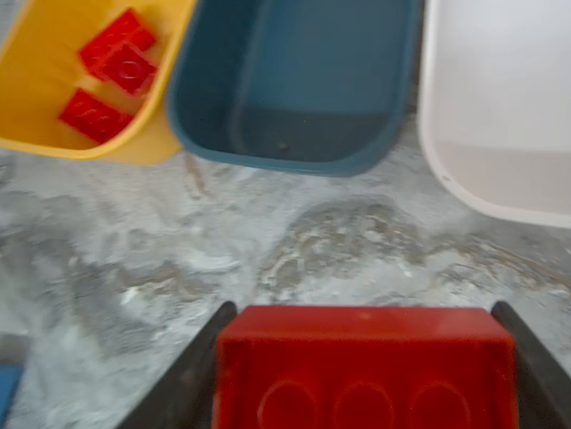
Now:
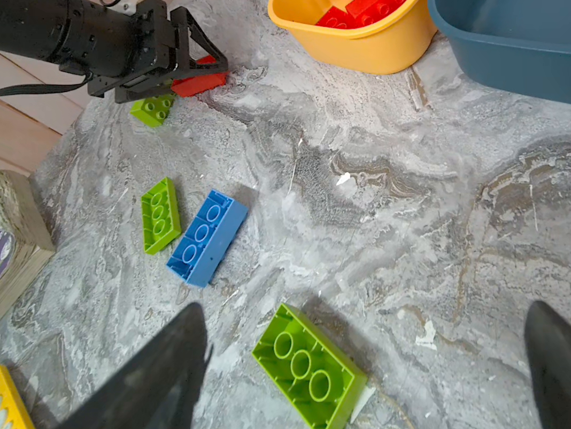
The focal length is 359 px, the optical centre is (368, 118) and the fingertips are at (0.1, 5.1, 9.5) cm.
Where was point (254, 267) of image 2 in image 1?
out of view
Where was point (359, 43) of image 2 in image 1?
[102, 153]
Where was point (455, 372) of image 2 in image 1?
out of view
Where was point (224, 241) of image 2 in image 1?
out of view
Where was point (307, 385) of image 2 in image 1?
out of view
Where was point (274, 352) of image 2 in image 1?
out of view
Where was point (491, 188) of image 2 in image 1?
[269, 270]
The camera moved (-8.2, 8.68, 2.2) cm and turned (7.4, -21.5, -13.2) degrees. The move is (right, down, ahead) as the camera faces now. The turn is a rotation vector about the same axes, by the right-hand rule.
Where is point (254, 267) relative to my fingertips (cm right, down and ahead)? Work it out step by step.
Match in image 1: out of view, so can't triangulate
Depth by eye ≈ 28.3 cm
Right of the camera ≈ -8.9 cm
Down from the camera ≈ 10.9 cm
Offset = (right, down, depth) − fingertips = (-8.9, 10.9, 28.3) − (0.1, 5.1, 9.5) = (-9.0, 5.8, 18.8) cm
Between the fingers? no
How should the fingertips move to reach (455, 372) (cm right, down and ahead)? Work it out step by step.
Match in image 1: out of view, so can't triangulate
Depth by eye ≈ 19.5 cm
Right of the camera ≈ 4.8 cm
Down from the camera ≈ 12.9 cm
Offset = (right, down, depth) − fingertips = (4.8, 12.9, 19.5) − (0.1, 5.1, 9.5) = (4.7, 7.8, 10.0) cm
Between the fingers? no
